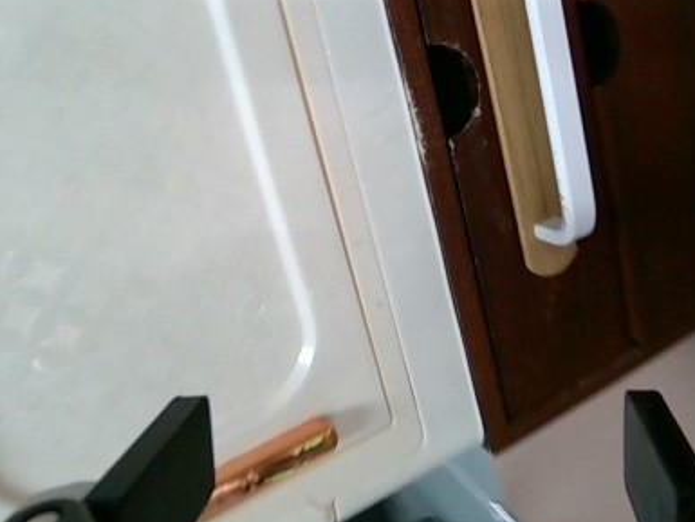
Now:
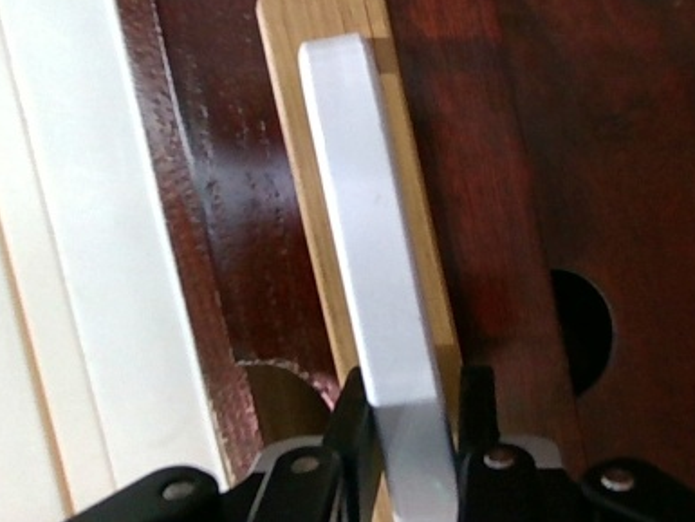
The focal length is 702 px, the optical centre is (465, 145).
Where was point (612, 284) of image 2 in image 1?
[620, 11]
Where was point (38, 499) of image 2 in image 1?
[297, 158]
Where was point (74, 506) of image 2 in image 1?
[321, 162]
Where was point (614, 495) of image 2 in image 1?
on the gripper
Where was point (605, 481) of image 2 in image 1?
on the gripper
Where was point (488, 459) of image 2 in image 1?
on the gripper
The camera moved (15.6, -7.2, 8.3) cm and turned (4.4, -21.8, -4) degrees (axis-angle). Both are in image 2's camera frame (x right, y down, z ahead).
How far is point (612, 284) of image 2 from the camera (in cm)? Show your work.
Same point in image 1: (620, 11)
Lens distortion: small
Without the rotation = (620, 11) rotated by (-4.4, 21.8, 4) degrees = (948, 71)
Shift in x = 948 - 612 = 336 px
Pixels from centre = 948 - 465 = 483 px
Depth = (focal length * move right - pixels from centre * move ahead) / shift = (702 * 15.6 - 483 * 8.3) / 336 = (10951.2 - 4008.9) / 336 = 6942.3 / 336 = 20.7 cm
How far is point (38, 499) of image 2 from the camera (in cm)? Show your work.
Same point in image 1: (297, 158)
Lens distortion: small
Without the rotation = (297, 158) rotated by (-4.4, 21.8, 4) degrees = (565, 210)
Shift in x = 565 - 38 = 527 px
Pixels from centre = 565 - 465 = 100 px
Depth = (focal length * move right - pixels from centre * move ahead) / shift = (702 * 15.6 - 100 * 8.3) / 527 = (10951.2 - 830) / 527 = 10121.2 / 527 = 19.2 cm
